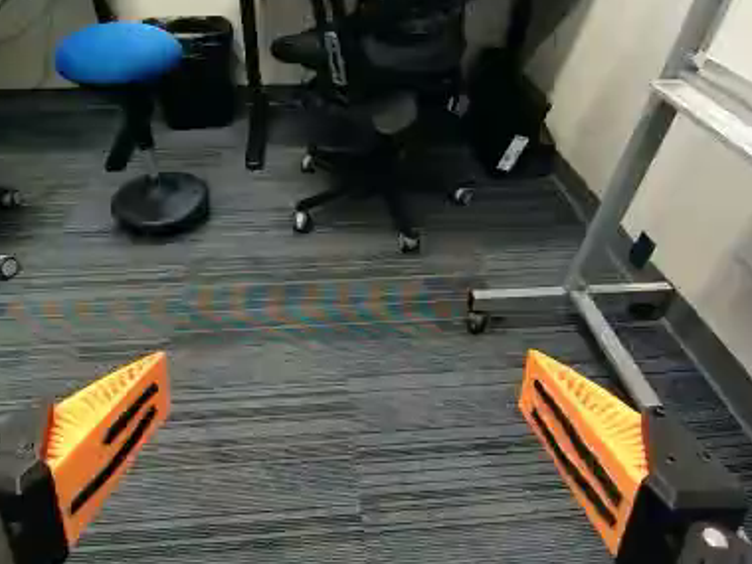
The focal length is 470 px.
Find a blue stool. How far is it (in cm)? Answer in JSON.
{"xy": [121, 60], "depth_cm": 118.2}
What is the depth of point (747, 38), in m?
0.737
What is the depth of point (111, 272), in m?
1.471
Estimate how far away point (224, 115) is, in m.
2.206
